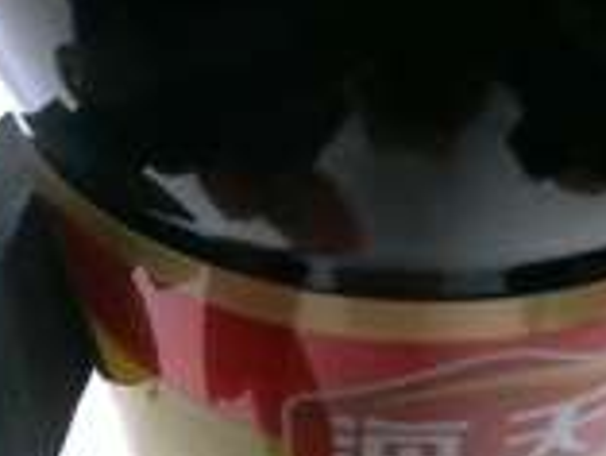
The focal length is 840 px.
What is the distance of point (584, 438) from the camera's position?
7.7cm

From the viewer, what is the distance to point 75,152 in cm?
6.4

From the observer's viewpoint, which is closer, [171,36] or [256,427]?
[171,36]

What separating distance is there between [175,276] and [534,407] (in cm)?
3.2

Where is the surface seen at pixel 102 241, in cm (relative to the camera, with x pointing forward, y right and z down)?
(7.0, -1.7, 0.1)

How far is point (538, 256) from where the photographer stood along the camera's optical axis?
0.199 feet

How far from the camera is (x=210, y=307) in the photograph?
6.7cm

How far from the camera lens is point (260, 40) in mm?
50

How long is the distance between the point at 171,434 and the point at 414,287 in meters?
0.03

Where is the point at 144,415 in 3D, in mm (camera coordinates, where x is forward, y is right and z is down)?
(85, -16, 19)

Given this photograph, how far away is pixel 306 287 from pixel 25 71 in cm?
2.6

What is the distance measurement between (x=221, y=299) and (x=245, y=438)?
0.68 inches

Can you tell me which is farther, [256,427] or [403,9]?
[256,427]

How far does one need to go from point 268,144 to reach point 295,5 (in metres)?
0.01

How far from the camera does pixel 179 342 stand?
0.235 feet

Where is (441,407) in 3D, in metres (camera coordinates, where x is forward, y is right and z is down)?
(0.069, 0.011, 0.015)

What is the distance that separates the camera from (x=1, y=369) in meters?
0.08

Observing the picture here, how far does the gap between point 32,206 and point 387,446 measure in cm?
4.2

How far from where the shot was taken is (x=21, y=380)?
0.275 ft

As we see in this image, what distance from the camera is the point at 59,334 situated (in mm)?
92
